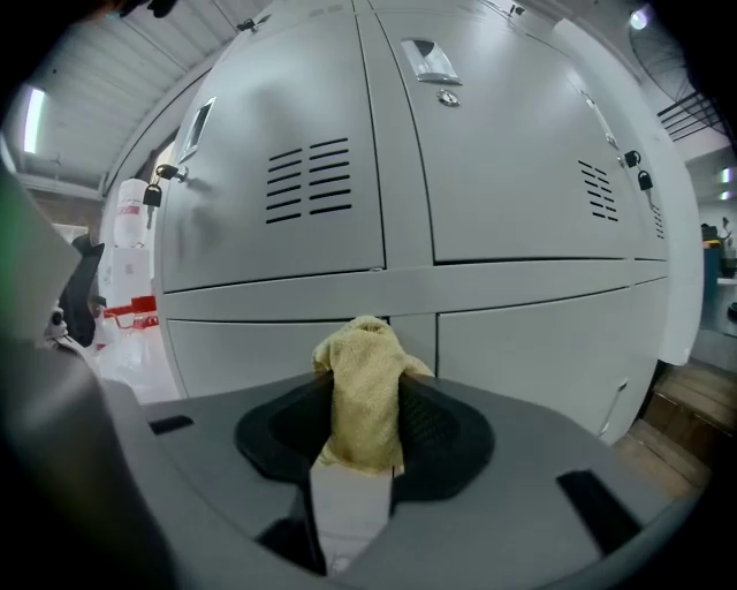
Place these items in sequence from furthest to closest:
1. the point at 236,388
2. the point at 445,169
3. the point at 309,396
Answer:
1. the point at 236,388
2. the point at 445,169
3. the point at 309,396

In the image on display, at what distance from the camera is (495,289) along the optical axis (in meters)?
0.106

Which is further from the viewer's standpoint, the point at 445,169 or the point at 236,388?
the point at 236,388

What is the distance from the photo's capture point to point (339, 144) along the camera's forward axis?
0.108m

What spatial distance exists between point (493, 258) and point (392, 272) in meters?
0.072

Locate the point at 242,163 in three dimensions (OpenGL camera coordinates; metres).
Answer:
(-0.114, 0.115, -0.115)

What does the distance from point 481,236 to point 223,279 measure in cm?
20.4

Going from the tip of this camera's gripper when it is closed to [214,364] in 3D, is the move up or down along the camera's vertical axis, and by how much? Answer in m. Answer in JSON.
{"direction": "down", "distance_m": 0.022}

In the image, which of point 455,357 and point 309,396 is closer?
point 309,396

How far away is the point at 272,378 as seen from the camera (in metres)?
0.126

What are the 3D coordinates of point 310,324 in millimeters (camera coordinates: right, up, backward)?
(-42, -24, -119)

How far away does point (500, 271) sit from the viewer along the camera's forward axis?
10.5 centimetres

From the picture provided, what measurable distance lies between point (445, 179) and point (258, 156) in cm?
15.4

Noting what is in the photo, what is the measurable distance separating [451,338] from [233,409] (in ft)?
0.402

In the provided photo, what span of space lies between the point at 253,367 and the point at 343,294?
0.104m

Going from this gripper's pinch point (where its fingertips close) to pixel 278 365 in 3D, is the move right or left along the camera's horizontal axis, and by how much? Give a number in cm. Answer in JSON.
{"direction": "left", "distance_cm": 6.6}

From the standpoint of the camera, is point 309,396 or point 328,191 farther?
point 328,191

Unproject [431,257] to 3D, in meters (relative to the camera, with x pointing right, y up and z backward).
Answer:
(0.040, 0.021, -0.109)

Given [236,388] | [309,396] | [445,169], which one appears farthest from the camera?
[236,388]

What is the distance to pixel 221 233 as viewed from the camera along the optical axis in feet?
0.398

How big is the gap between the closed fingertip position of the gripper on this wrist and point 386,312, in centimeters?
4.3

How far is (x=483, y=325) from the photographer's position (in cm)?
10.9

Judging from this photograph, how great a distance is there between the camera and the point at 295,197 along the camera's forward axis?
0.114 m

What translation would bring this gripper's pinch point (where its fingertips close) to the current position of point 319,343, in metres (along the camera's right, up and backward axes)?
(-0.029, 0.014, -0.013)

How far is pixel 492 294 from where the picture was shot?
0.107 meters

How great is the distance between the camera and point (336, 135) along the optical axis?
0.107 metres

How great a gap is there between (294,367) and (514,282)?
17.6cm
